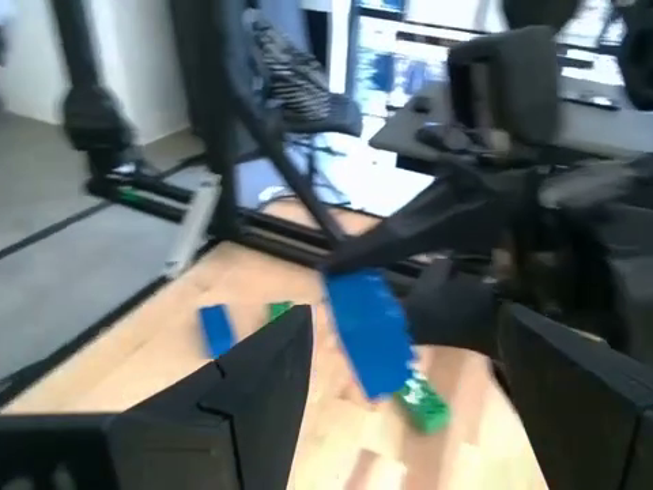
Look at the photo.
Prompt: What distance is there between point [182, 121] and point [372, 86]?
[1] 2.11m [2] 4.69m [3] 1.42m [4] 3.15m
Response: 3

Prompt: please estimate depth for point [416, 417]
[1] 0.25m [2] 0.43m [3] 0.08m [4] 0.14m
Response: 2

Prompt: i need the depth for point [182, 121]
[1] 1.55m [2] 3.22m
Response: 2

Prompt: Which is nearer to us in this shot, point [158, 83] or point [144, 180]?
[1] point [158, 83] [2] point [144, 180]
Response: 2

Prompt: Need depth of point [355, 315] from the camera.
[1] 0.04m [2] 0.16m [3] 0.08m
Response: 2

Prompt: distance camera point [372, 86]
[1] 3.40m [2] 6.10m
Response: 1

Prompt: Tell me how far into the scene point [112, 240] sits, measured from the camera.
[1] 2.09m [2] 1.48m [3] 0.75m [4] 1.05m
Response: 1

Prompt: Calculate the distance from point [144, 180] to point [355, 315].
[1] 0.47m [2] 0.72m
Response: 2

